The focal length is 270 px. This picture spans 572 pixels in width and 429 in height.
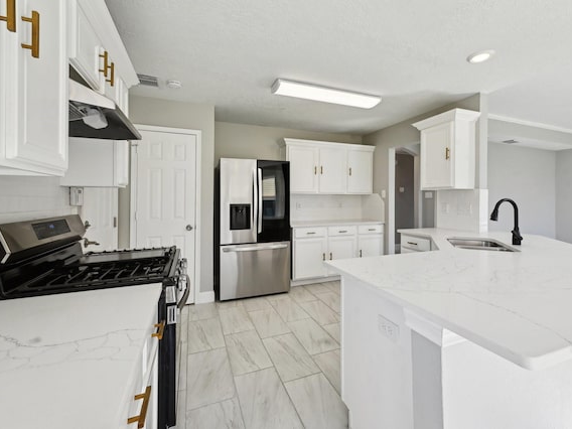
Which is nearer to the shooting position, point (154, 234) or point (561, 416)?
point (561, 416)

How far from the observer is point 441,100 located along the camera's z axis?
3.09 meters

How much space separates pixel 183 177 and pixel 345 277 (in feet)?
8.18

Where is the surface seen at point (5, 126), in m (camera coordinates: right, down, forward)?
(-0.72, -0.23, 0.73)

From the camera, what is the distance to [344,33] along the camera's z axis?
191 centimetres

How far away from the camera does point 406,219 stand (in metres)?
6.45

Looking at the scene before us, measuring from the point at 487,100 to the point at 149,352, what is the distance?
153 inches

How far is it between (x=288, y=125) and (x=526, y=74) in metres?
2.82

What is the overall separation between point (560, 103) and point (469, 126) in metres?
1.43

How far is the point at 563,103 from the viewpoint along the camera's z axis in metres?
3.22

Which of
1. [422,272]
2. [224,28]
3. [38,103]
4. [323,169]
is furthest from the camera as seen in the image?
[323,169]

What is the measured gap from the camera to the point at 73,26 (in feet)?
3.69

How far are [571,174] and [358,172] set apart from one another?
4.27 m

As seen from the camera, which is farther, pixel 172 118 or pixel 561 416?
pixel 172 118

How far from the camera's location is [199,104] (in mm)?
3301

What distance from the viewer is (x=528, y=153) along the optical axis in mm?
4994

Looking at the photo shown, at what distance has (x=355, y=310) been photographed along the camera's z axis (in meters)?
1.35

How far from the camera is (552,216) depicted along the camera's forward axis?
17.2 feet

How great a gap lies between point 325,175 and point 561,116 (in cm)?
342

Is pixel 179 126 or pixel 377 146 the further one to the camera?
pixel 377 146

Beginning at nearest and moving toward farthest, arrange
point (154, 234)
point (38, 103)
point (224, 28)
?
point (38, 103) → point (224, 28) → point (154, 234)

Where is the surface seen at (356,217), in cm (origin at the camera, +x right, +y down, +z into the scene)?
(129, 4, 488)

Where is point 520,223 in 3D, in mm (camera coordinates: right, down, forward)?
(4354, 157, 4905)
